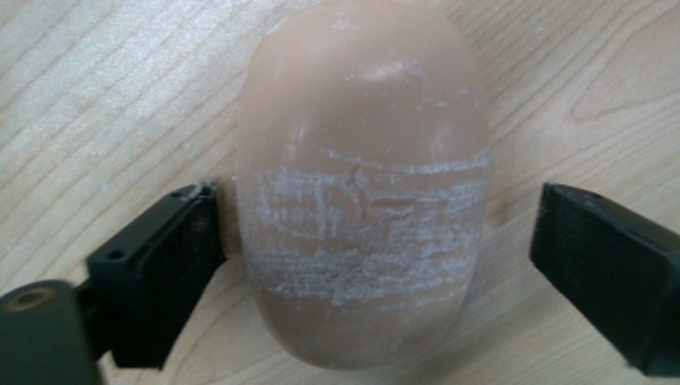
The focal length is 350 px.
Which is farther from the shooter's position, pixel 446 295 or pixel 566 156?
pixel 566 156

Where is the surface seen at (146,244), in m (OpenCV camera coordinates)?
(-0.034, 0.009, 0.061)

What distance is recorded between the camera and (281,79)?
0.209 feet

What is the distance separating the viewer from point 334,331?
73 mm

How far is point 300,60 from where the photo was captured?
63mm

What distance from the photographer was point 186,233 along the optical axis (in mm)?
71

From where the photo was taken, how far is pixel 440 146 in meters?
0.07

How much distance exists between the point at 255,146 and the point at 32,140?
64 mm

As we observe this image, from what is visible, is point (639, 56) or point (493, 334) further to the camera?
point (493, 334)

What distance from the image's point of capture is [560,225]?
0.08 m

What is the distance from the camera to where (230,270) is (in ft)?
0.33

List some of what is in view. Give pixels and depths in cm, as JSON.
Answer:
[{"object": "tan oval soap bar", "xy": [361, 183], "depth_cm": 6.3}]

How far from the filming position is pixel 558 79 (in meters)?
0.09

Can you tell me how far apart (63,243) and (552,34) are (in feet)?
0.46

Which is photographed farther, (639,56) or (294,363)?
(294,363)

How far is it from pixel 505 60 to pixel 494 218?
0.144 ft

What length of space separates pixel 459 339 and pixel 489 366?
0.02 meters

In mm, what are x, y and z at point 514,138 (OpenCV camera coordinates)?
(48, -15, 95)
